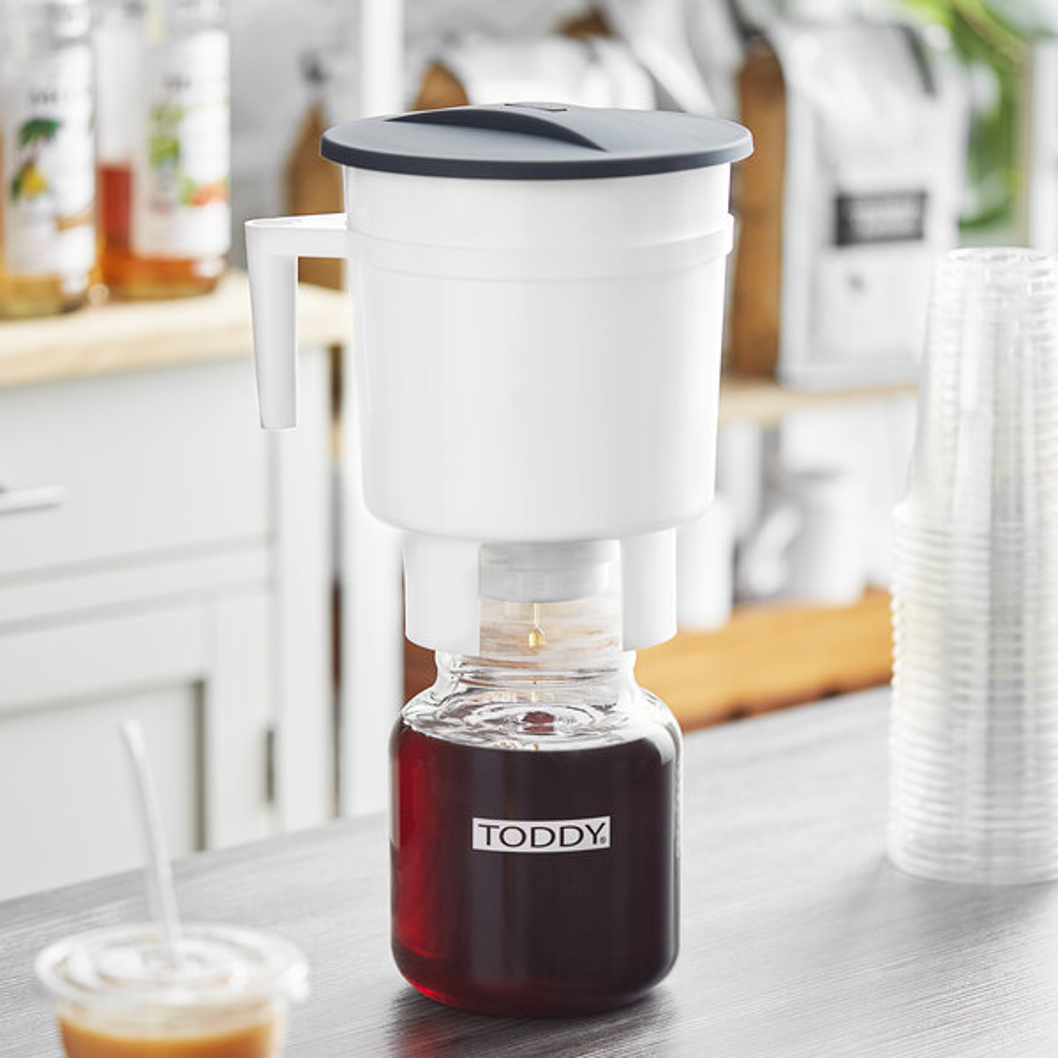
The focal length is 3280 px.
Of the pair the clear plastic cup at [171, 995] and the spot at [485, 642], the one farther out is the spot at [485, 642].
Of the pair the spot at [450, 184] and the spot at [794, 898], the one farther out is the spot at [794, 898].
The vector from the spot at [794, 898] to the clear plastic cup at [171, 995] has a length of 41 centimeters.
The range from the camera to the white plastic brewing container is 133 centimeters.
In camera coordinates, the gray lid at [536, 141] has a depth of 133 centimeters.
